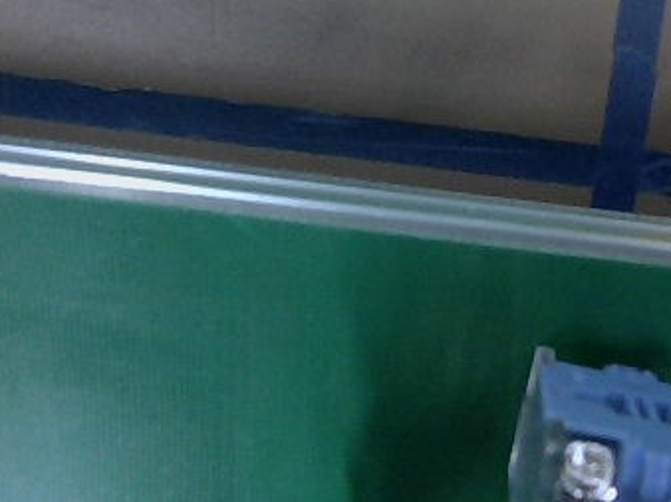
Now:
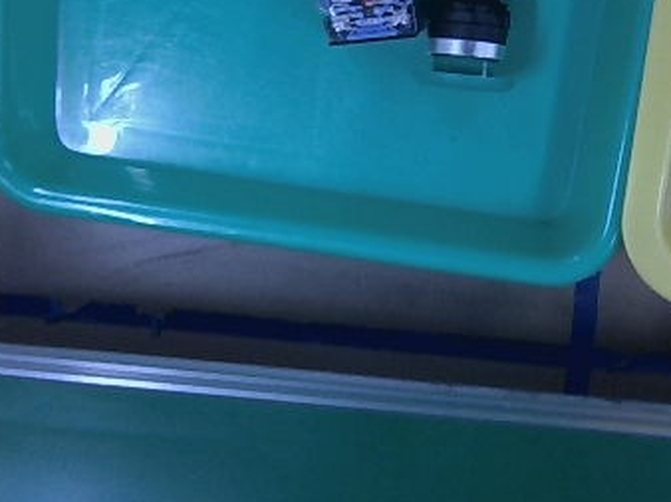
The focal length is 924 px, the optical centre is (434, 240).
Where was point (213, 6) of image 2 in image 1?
out of view
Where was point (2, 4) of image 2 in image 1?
out of view
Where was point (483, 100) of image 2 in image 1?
out of view
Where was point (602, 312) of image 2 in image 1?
[664, 81]
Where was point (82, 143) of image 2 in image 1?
out of view
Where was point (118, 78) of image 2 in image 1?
out of view
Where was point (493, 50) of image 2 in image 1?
out of view
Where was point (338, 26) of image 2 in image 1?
out of view
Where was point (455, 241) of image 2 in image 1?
out of view
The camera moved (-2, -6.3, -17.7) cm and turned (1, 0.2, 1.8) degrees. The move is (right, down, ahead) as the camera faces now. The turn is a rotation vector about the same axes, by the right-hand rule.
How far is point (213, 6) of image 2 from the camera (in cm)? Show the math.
Same point in image 1: out of view, so can't triangulate
Depth by eye ≈ 35.8 cm
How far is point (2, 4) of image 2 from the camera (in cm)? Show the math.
Same point in image 1: out of view, so can't triangulate
Depth by eye ≈ 34.1 cm
